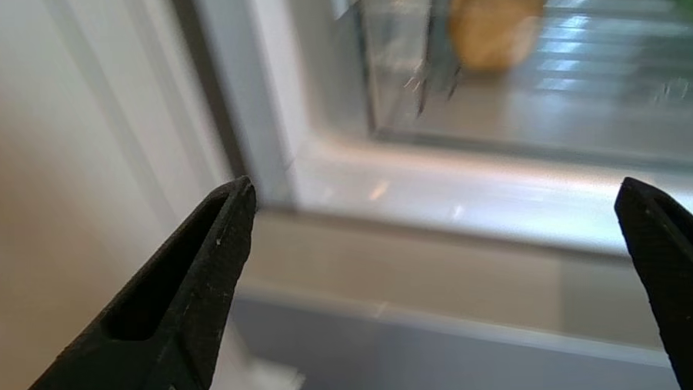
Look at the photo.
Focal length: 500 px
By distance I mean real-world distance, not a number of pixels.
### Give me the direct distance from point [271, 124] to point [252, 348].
15.2 cm.

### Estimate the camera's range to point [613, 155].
25.1 cm.

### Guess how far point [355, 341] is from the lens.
29.7 cm.

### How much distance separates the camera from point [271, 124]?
29.0 cm.

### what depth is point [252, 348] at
33.9 cm.

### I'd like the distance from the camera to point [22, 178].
42.9 cm.

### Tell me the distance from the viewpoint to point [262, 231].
32.0 cm.

